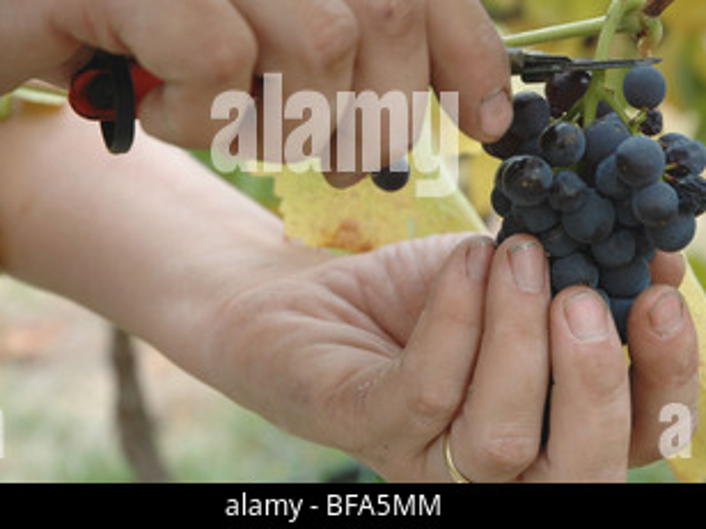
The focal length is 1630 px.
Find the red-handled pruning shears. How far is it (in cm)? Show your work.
Position in the image: (134, 83)
Endpoints: (69, 101), (656, 60)
Size in the image = sqrt((656 - 69)^2 + (101 - 60)^2) = 588 px
Actual size: about 13.2 cm
Distance from the camera = focal length * actual size / size in the image = 1630 * 13.2 / 588 = 36.6 cm
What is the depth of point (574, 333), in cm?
38.4
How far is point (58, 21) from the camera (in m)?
0.347
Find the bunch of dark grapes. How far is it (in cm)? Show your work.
Position in the image: (599, 184)
Endpoints: (551, 81), (647, 285)
Size in the image = sqrt((647 - 551)^2 + (285 - 81)^2) = 225 px
Actual size: about 5.5 cm
Distance from the camera = focal length * actual size / size in the image = 1630 * 5.5 / 225 = 39.8 cm
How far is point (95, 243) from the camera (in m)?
0.554
